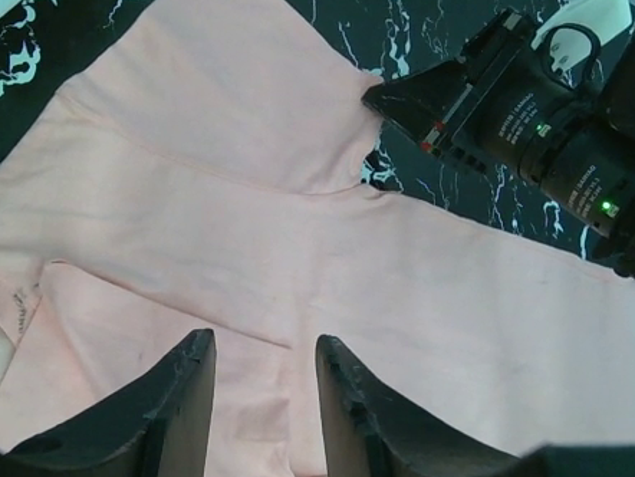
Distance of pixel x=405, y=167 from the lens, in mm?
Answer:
roughly 468 millimetres
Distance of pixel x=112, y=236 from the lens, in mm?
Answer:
roughly 340 millimetres
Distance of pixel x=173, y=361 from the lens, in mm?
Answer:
roughly 113 millimetres
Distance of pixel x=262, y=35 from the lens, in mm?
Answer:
roughly 418 millimetres
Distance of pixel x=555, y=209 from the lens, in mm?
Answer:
roughly 549 millimetres
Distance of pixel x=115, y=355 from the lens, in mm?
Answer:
roughly 321 millimetres
